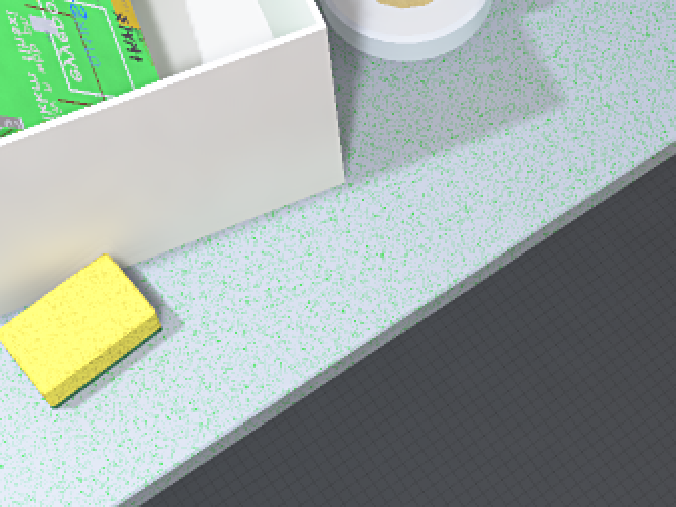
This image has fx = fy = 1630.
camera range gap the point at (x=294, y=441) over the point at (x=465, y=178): 81.2 centimetres
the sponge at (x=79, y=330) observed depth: 114.8 centimetres
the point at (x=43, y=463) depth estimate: 115.0 centimetres
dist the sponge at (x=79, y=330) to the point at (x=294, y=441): 90.9 centimetres
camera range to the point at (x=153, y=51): 127.5 centimetres
